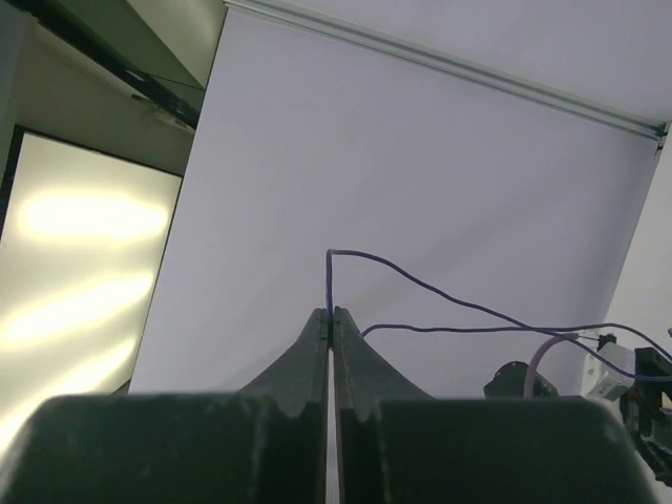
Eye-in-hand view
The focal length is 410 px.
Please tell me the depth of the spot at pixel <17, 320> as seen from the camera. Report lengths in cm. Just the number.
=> 200.0
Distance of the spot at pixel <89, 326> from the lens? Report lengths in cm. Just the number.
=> 257.6
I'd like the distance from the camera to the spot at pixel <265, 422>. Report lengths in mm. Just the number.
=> 34
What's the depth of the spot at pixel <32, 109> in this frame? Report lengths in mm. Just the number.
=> 1809
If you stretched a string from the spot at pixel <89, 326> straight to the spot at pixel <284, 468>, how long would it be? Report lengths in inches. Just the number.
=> 118.3
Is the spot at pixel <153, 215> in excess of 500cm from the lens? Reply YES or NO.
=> NO.
